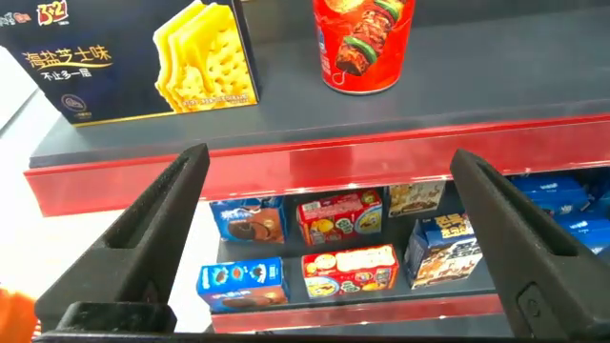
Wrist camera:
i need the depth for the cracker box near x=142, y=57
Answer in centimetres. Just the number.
22.2
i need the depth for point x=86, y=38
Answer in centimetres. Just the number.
21.1
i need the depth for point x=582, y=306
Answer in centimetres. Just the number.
6.5
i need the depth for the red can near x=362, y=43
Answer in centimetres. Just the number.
21.4
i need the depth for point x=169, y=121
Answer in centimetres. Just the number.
25.2
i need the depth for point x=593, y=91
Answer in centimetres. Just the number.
22.8
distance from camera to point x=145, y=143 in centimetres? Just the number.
23.8
